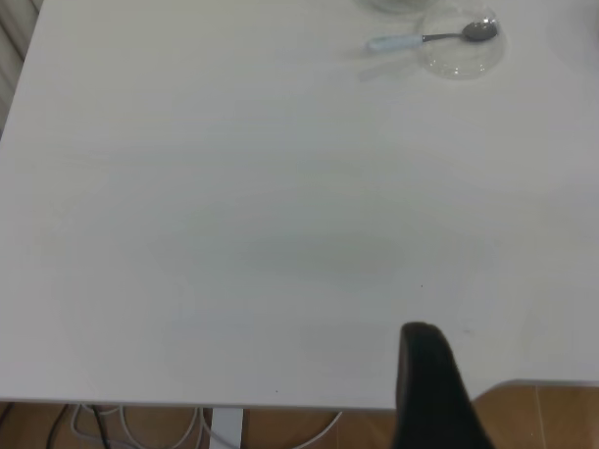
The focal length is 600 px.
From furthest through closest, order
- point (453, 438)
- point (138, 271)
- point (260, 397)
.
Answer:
point (138, 271)
point (260, 397)
point (453, 438)

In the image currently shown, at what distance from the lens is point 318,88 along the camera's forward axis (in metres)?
0.566

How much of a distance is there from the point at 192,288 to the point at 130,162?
0.137 metres

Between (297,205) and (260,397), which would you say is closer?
(260,397)

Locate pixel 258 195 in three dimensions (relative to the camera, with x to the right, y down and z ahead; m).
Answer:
(-0.036, -0.025, 0.520)

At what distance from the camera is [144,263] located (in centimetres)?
49.7

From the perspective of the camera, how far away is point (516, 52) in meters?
0.573

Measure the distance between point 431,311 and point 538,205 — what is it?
133 millimetres

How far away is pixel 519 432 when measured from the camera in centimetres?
113.0

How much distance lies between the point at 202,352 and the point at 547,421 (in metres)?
0.908

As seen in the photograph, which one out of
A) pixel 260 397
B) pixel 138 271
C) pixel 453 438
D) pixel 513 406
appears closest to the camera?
pixel 453 438

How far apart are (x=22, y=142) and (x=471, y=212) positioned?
40.4cm

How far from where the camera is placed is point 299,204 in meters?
0.514

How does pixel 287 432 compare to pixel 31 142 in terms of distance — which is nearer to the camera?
pixel 31 142

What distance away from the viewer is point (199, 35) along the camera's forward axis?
23.59 inches

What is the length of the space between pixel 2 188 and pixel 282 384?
0.303m

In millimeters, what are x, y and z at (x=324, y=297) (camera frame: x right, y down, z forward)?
(19, 58, 476)

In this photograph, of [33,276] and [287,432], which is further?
[287,432]

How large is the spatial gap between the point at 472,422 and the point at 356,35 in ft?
1.795

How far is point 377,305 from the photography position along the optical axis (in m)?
0.471

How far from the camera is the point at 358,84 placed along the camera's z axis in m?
0.565

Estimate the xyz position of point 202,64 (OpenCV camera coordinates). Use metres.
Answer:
(-0.094, -0.155, 0.584)

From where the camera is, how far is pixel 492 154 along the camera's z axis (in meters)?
0.526
